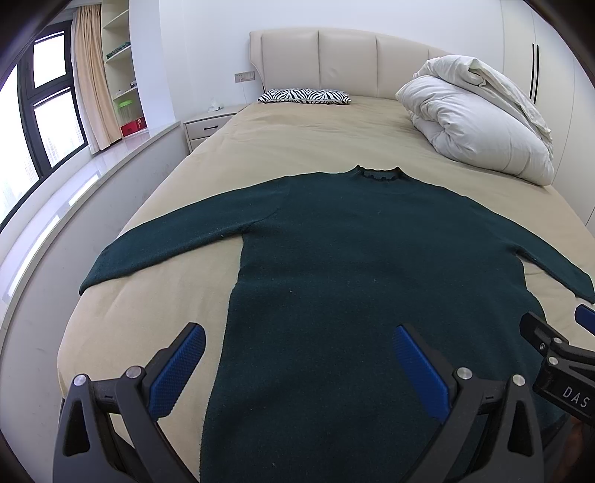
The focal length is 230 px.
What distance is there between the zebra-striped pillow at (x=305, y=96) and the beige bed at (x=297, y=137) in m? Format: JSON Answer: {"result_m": 0.842}
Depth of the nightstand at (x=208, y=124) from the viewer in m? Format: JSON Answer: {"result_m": 1.509}
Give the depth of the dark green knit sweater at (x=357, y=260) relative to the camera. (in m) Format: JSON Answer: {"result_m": 0.290}
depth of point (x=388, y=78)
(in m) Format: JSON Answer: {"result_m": 1.254}
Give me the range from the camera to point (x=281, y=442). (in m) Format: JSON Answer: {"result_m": 0.148}
